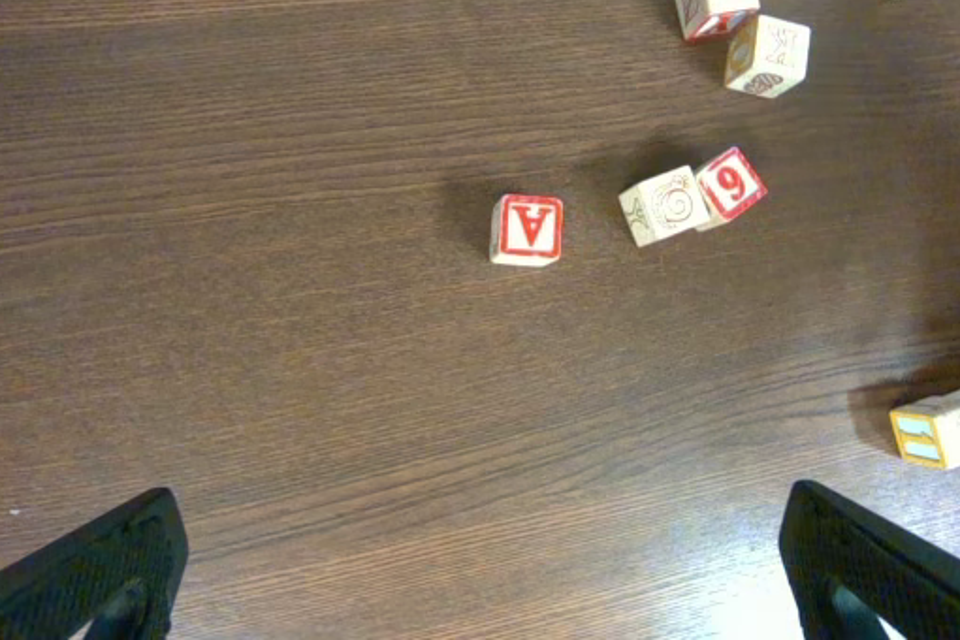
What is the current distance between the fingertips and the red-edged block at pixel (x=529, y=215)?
The fingertips are 21 centimetres from the red-edged block at pixel (x=529, y=215).
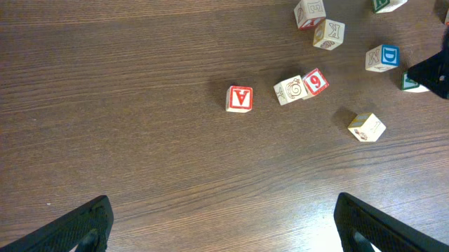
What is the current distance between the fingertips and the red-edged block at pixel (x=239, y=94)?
The fingertips are 21 centimetres from the red-edged block at pixel (x=239, y=94).
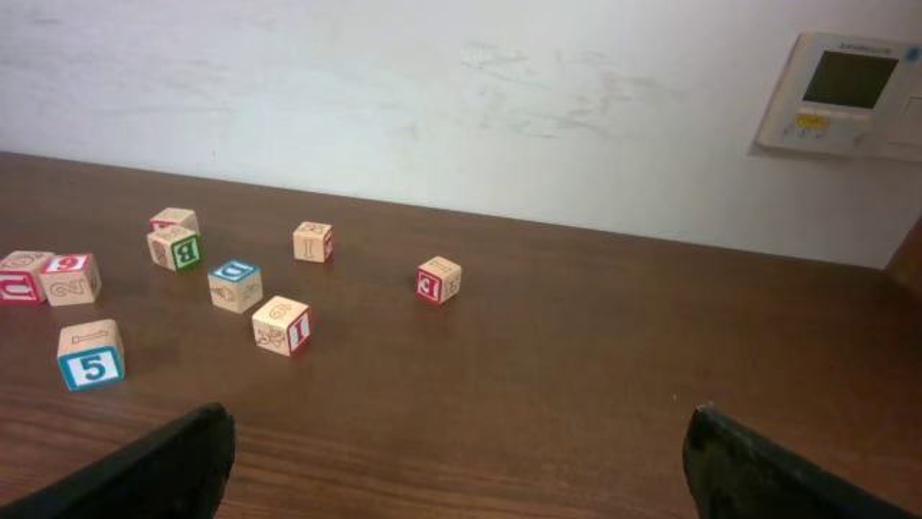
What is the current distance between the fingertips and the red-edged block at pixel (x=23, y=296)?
The fingertips are 44 centimetres from the red-edged block at pixel (x=23, y=296).
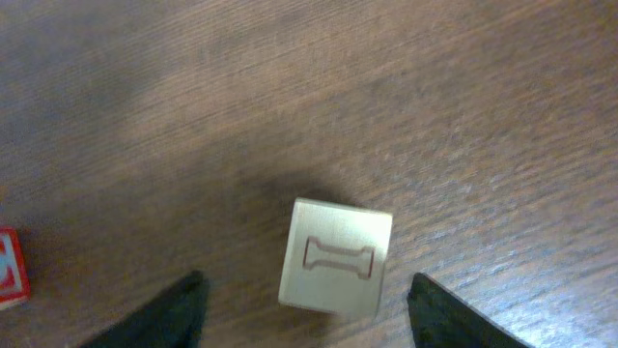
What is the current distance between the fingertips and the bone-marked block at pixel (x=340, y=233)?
The fingertips are 2 centimetres from the bone-marked block at pixel (x=340, y=233).
